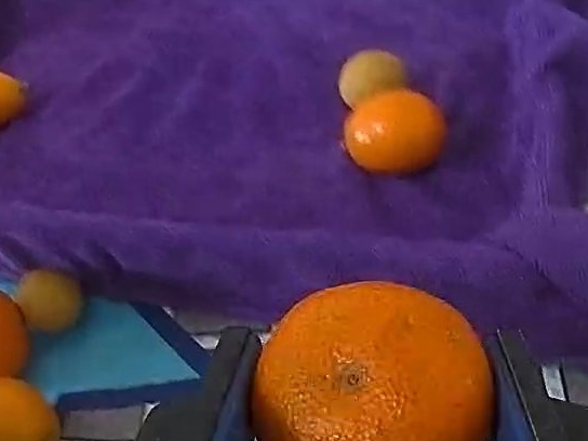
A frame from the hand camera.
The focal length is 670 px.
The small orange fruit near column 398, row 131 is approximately 3.7 cm in width.
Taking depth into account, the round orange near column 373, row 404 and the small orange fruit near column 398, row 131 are 15.0 cm apart.
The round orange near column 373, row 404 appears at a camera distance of 9.4 cm.
